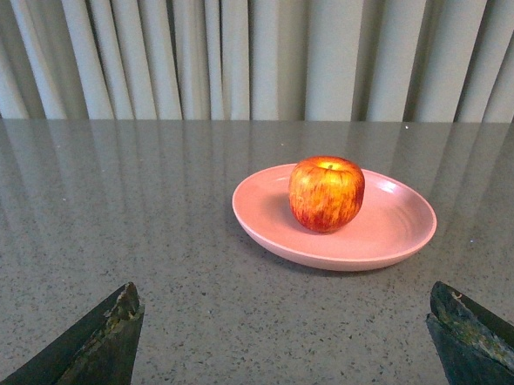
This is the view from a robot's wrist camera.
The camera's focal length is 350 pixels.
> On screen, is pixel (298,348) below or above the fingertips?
Below.
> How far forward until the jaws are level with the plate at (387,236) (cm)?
19.5cm.
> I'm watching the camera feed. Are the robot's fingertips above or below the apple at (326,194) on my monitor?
Below.
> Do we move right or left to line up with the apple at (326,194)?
Right.
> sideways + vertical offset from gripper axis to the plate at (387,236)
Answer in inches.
4.8in to the right / 4.4in down.
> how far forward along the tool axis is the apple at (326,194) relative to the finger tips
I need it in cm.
18.7cm.
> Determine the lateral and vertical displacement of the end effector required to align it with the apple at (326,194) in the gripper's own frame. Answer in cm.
5.8cm to the right / 6.4cm down.
